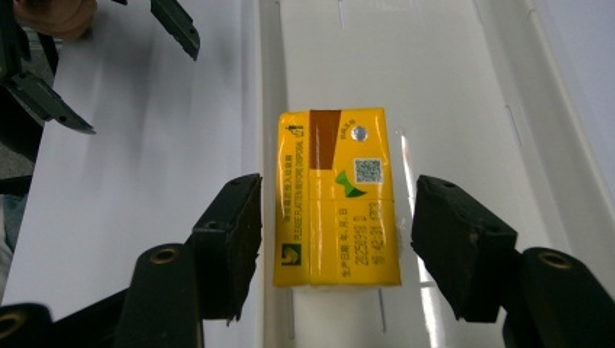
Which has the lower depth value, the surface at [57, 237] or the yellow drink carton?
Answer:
The yellow drink carton.
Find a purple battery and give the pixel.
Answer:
Not in view.
